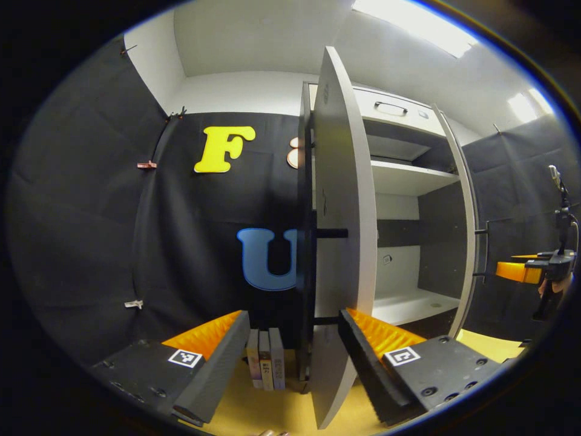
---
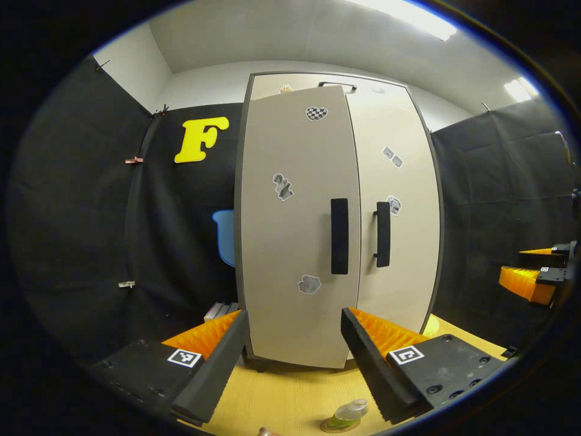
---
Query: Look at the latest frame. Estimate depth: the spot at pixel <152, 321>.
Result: About 75.0 cm.
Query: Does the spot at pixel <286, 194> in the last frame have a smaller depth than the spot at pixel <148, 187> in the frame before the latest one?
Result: Yes.
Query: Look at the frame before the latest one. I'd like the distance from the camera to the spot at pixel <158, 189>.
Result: About 77.4 cm.
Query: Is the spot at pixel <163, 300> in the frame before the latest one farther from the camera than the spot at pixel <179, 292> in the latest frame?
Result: No.
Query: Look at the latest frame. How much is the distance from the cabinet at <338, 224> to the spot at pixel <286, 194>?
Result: About 11.9 cm.
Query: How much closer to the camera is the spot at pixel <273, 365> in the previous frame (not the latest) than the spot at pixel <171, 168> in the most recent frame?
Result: 64.8 cm.
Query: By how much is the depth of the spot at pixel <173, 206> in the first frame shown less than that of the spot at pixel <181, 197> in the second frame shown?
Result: 14.0 cm.
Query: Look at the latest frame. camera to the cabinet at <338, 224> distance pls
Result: About 32.0 cm.
